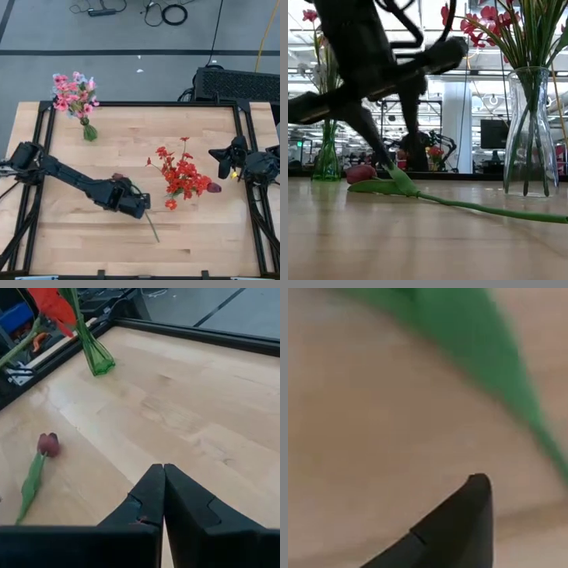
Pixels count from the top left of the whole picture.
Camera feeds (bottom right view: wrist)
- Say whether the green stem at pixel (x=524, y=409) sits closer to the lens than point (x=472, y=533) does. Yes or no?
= no
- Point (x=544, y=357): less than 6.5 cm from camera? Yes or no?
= no
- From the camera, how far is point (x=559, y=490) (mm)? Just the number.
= 153
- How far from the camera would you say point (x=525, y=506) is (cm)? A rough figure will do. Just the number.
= 15
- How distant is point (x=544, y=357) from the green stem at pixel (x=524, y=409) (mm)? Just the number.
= 18
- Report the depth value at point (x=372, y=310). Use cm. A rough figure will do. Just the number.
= 13
